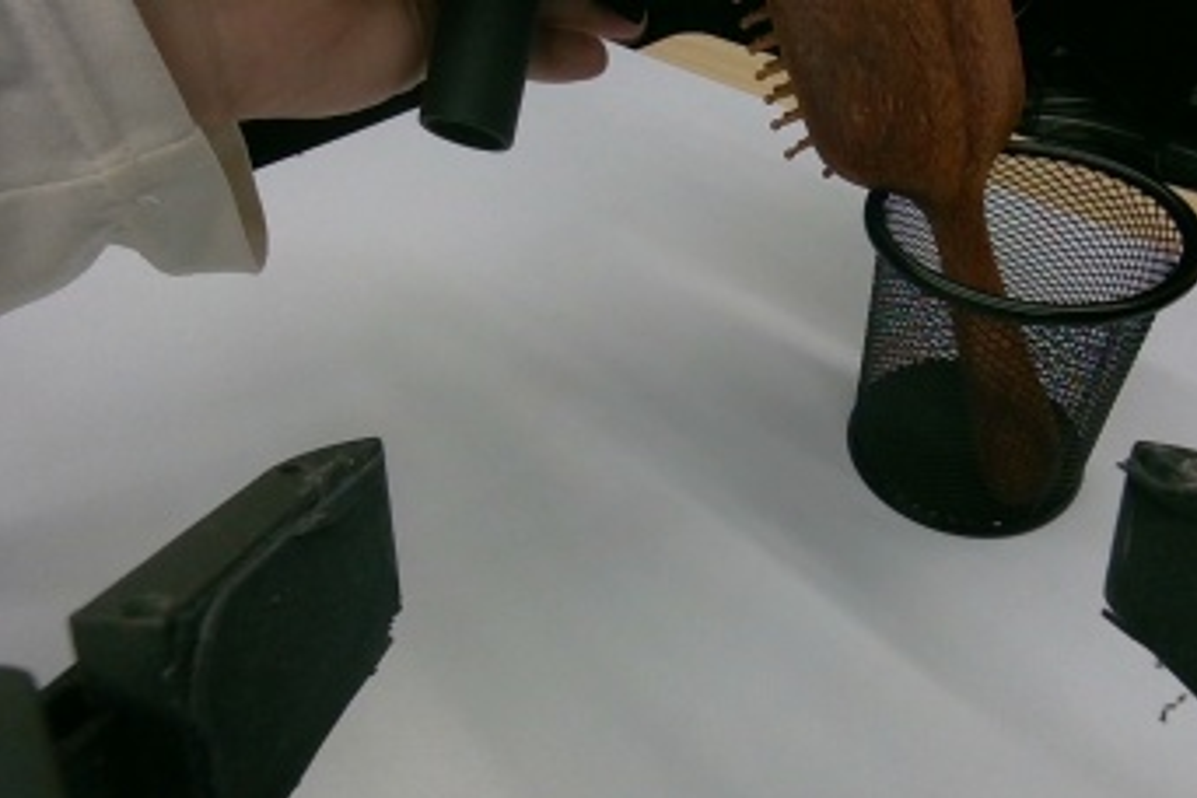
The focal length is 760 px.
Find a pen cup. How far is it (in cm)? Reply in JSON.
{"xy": [1097, 232], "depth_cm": 22.9}
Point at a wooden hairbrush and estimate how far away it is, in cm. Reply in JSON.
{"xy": [901, 71], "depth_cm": 20.3}
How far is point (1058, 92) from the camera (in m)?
1.813
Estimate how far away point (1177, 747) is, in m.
0.203
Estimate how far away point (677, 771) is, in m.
0.208
